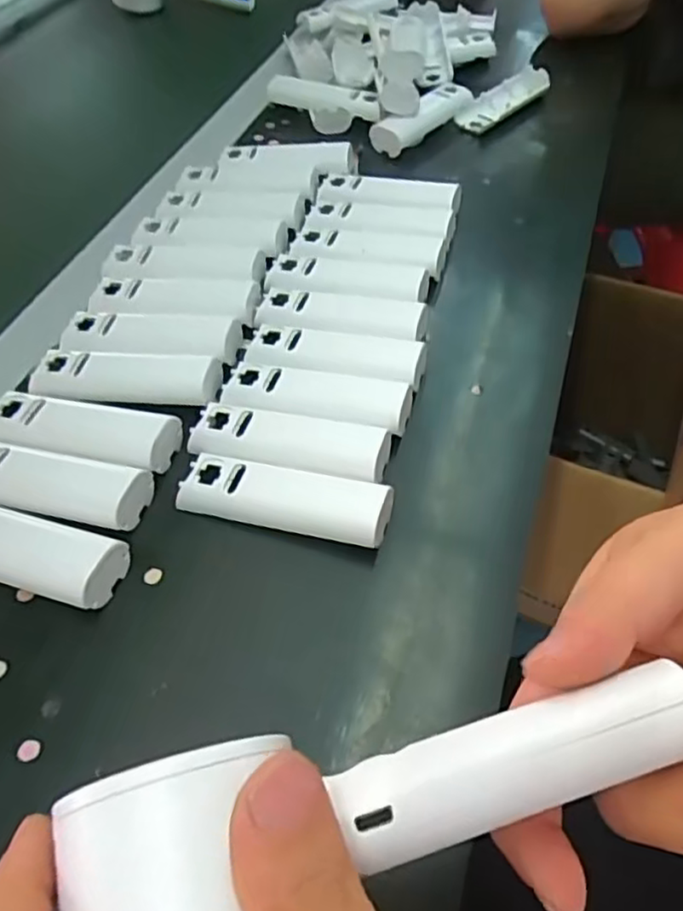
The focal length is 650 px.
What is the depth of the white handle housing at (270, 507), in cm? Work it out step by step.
Edges: (184, 478), (390, 519)
Real size ≈ 10.3 cm
Size in the image = √((390 - 184)² + (519 - 478)²) = 210 px
Distance from the camera = focal length · real size / size in the image = 650 · 10.3 / 210 = 31.9 cm
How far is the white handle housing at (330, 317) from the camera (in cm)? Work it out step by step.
Edges: (259, 305), (427, 321)
Real size ≈ 10.3 cm
Size in the image = √((427 - 259)² + (321 - 305)²) = 169 px
Distance from the camera = focal length · real size / size in the image = 650 · 10.3 / 169 = 39.6 cm
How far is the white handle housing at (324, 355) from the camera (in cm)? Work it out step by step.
Edges: (250, 340), (424, 371)
Real size ≈ 10.3 cm
Size in the image = √((424 - 250)² + (371 - 340)²) = 177 px
Distance from the camera = focal length · real size / size in the image = 650 · 10.3 / 177 = 37.8 cm
